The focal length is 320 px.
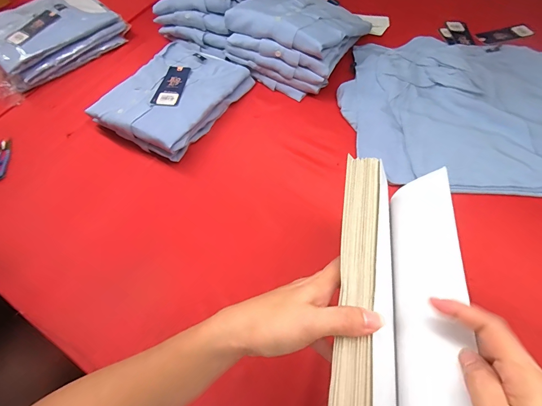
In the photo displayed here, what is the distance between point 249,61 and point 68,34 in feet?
1.387

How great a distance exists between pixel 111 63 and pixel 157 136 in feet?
1.121

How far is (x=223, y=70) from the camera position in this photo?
640 millimetres

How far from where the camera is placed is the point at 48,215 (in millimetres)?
533

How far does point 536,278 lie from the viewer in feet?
1.549

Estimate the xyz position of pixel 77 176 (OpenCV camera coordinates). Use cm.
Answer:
(-35.0, -5.0, 56.7)

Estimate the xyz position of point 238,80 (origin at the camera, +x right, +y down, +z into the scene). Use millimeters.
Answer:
(-67, -249, 627)

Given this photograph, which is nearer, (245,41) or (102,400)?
(102,400)

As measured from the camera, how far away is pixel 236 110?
24.71 inches

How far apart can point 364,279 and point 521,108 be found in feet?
1.726

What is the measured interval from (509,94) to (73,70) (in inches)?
35.54

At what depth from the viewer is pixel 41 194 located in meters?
0.556

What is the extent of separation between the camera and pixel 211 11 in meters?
0.635

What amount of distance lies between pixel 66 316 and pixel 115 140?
1.064ft

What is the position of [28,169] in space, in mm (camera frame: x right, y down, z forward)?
(-450, -64, 579)

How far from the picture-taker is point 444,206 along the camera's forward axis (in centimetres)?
30.7

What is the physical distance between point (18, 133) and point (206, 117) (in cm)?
40.1

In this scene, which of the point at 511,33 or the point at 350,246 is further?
the point at 511,33

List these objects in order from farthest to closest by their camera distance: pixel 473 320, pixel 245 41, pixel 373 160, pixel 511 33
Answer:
pixel 511 33
pixel 245 41
pixel 373 160
pixel 473 320

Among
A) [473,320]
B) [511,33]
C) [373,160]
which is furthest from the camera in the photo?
[511,33]

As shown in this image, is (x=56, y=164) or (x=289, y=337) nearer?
(x=289, y=337)

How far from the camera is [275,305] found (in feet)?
0.870

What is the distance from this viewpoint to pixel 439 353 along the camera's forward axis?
0.897 feet
